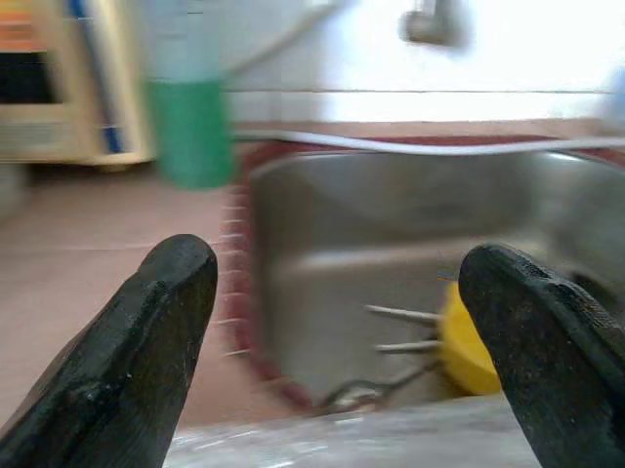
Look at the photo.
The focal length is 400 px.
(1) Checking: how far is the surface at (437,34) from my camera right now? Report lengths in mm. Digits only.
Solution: 443
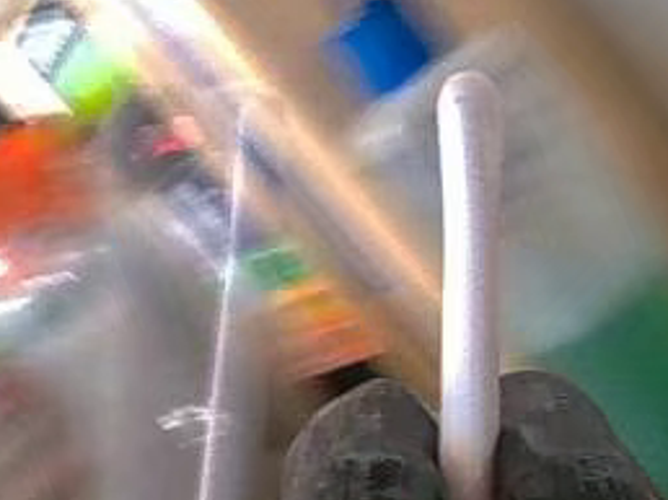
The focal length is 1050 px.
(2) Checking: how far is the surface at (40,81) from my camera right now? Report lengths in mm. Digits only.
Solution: 421
